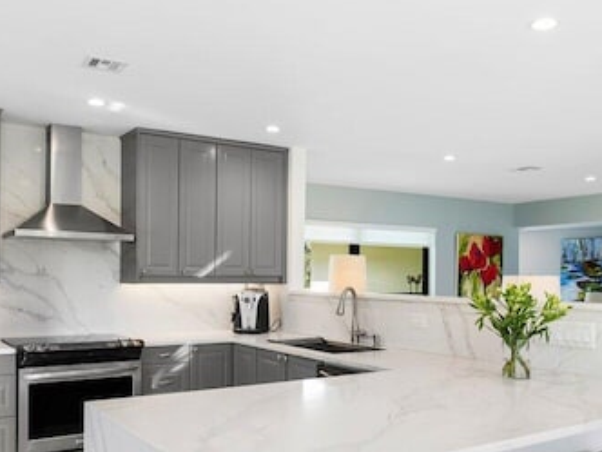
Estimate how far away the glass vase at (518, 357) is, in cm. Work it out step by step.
Edge pixels: (516, 341), (516, 379)
Physical span ≈ 16.4 cm
Apparent span = 379 - 341 = 38 px
Focal length ≈ 640 px
Distance from the camera = focal length · physical span / apparent span = 640 · 16.4 / 38 = 276.2 cm
